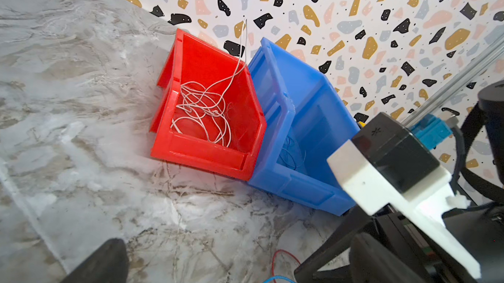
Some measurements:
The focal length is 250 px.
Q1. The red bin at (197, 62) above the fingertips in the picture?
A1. Yes.

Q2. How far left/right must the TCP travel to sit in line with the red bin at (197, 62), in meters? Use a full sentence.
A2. I need to move sideways to line up with the red bin at (197, 62), and the move is 0.063 meters to the left.

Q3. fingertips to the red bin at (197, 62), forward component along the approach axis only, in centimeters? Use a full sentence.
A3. In the gripper's forward direction, the gap from the tips to the red bin at (197, 62) measures 30.2 centimeters.

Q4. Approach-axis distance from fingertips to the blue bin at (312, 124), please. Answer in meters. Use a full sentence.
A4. The approach-axis offset between the TCP and the blue bin at (312, 124) is 0.327 meters.

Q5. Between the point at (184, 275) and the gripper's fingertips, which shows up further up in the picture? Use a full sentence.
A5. In the picture, the gripper's fingertips appear further up.

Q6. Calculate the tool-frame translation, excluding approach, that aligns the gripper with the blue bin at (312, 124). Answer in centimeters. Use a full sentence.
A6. To center the blue bin at (312, 124) on the tool axis, the gripper moves 13.6 centimeters to the right and 14.1 centimeters down.

